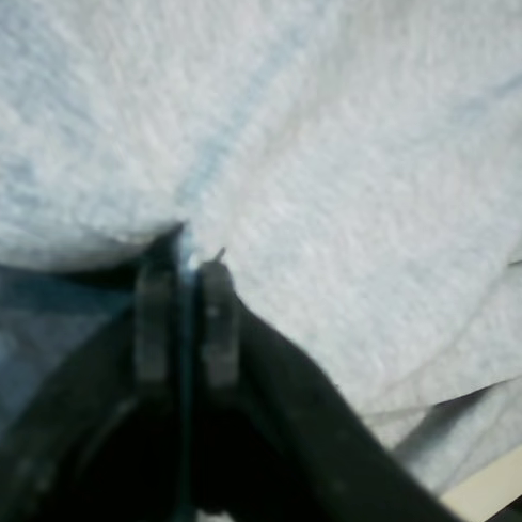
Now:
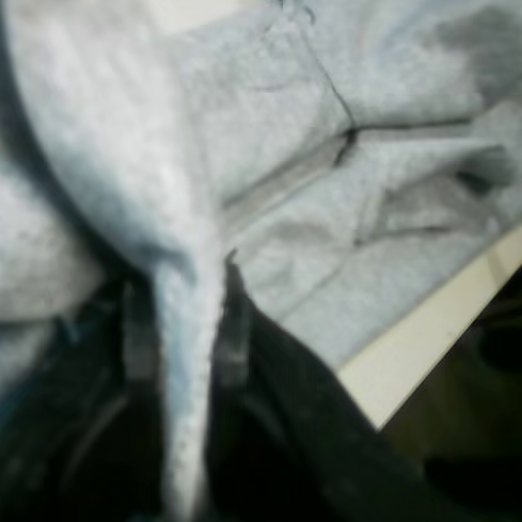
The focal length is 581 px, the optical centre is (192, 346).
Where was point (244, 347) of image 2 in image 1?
on the gripper
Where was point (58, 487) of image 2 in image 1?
on the gripper
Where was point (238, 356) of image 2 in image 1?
on the gripper
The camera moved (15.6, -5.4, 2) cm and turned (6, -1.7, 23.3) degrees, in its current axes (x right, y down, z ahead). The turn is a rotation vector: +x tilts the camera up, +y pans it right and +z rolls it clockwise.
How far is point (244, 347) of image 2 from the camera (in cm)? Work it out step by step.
In image 1: it moves with the camera, so can't triangulate
Depth ≈ 9.2 cm
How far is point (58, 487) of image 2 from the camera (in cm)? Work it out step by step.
In image 1: it moves with the camera, so can't triangulate
Depth ≈ 7.1 cm
